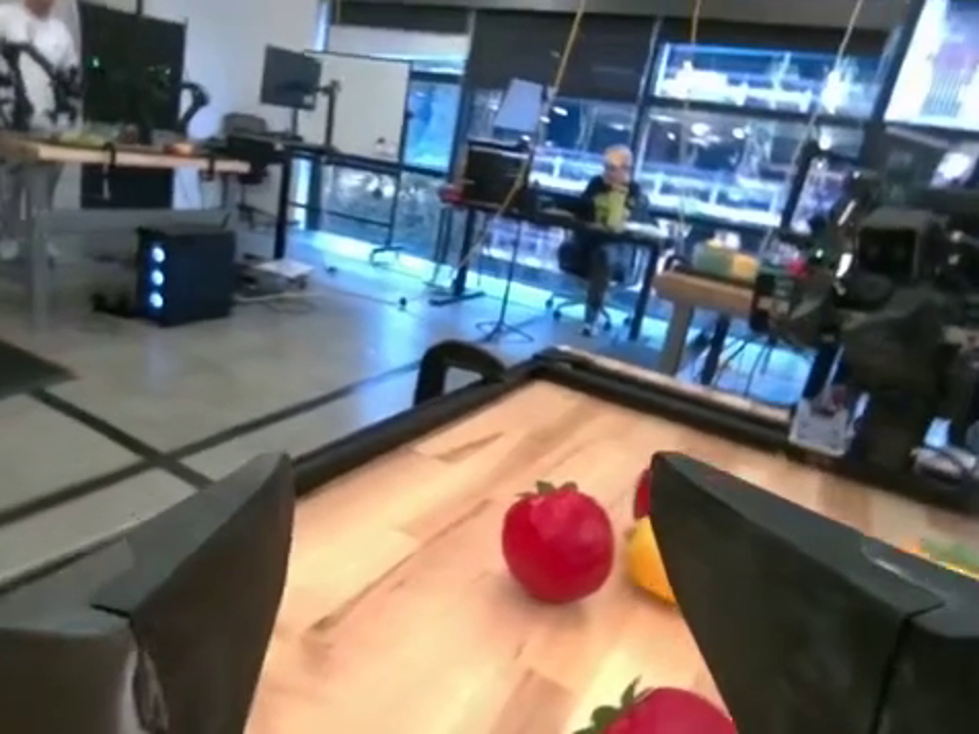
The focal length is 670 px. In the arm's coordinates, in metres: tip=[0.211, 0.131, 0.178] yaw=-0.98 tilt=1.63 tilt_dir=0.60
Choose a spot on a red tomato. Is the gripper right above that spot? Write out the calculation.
Red tomato: pixel (556, 519)
Spot straight below the gripper: below the picture
Gap right in the picture ≈ 0.095 m
Gap up in the picture ≈ 0.244 m
Picture right, in the arm's axes = (cos(yaw), sin(yaw)) = (cos(-0.98), sin(-0.98)) = (0.557, -0.830)
Picture up, in the arm's axes = (-sin(yaw), cos(yaw)) = (0.830, 0.557)
Move = gap right * picture right + gap up * picture up = 0.095 * (0.557, -0.830) + 0.244 * (0.830, 0.557) = (0.255, 0.057) m
Goal = tip + move = (0.211, 0.131) + (0.255, 0.057) = (0.466, 0.188) m
Length of the move = sqrt(0.255^2 + 0.057^2) = 0.261 m
Lined up (within 0.02 m)? 0.261 >= 0.02, so no
